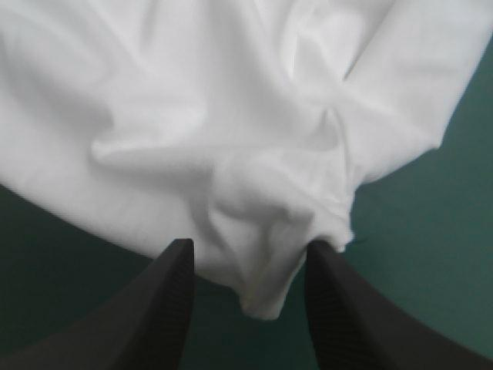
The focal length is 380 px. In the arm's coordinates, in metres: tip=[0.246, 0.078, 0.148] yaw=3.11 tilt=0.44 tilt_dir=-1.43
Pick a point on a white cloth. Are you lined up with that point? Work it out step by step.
White cloth: at (368, 77)
Going straight down, the gripper lands at: (258, 241)
Gap right in the picture: about 0.051 m
Gap up in the picture: about 0.079 m
Picture right, in the arm's axes = (cos(yaw), sin(yaw)) = (cos(3.11), sin(3.11)) = (-1.000, 0.032)
Picture up, in the arm's axes = (-sin(yaw), cos(yaw)) = (-0.032, -1.000)
Move = gap right * picture right + gap up * picture up = 0.051 * (-1.000, 0.032) + 0.079 * (-0.032, -1.000) = (-0.054, -0.077) m
Goal = tip + move = (0.246, 0.078) + (-0.054, -0.077) = (0.192, 0.001) m
Length of the move = sqrt((-0.054)^2 + (-0.077)^2) = 0.094 m
Lined up (within 0.02 m)? 0.094 >= 0.02, so no
